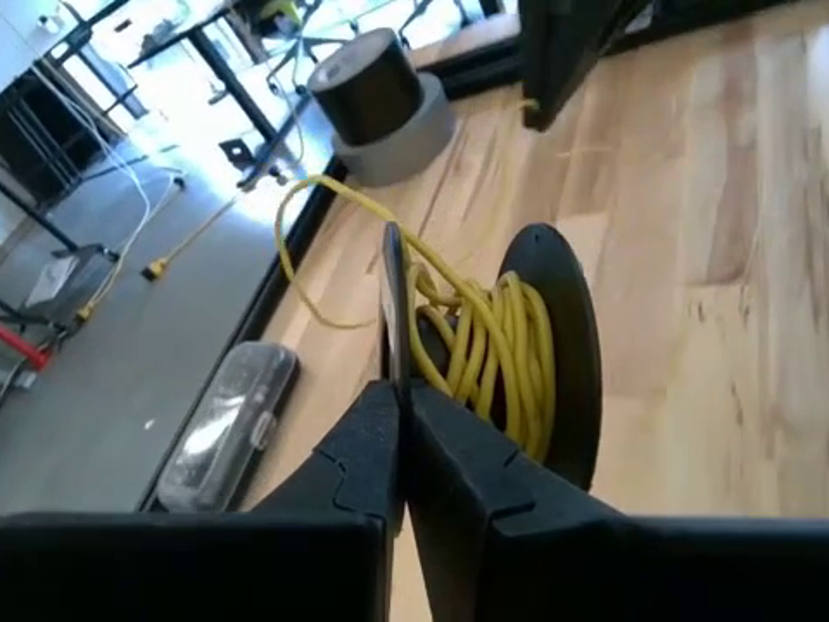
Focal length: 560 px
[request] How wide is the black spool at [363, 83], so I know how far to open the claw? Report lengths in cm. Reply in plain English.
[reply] The real-world width of the black spool at [363, 83] is close to 10.5 cm.
